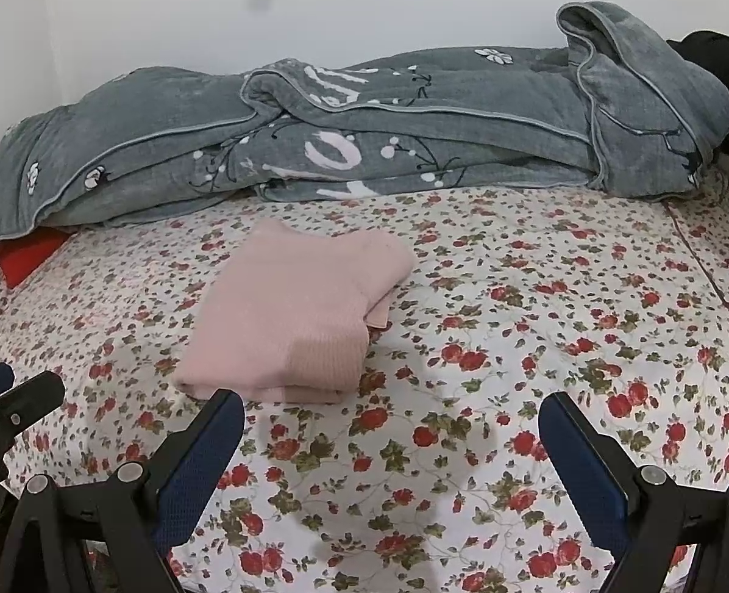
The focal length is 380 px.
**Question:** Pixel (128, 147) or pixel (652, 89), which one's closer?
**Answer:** Pixel (652, 89)

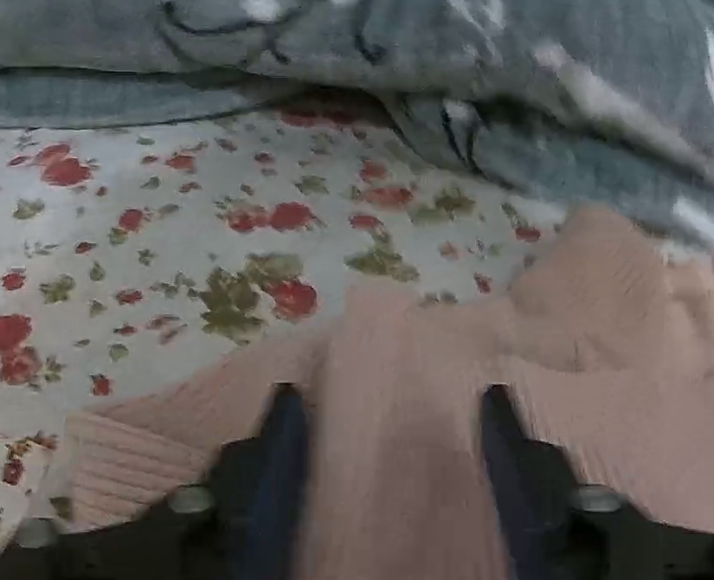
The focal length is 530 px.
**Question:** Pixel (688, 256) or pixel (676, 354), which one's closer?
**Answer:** Pixel (676, 354)

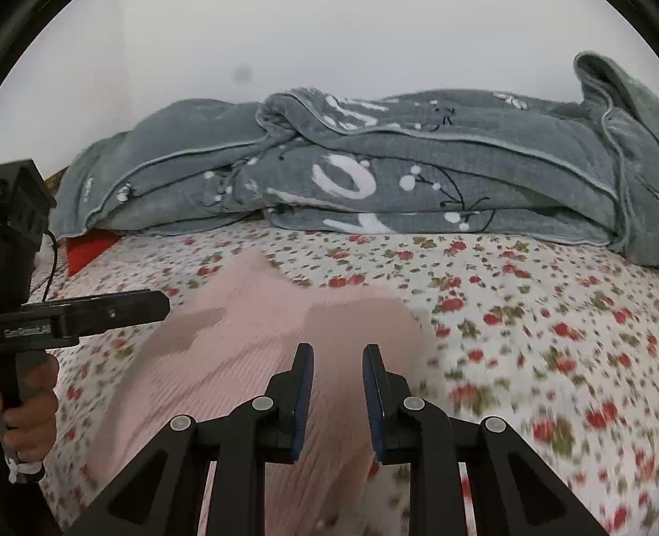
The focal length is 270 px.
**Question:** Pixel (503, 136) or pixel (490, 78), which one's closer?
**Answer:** Pixel (503, 136)

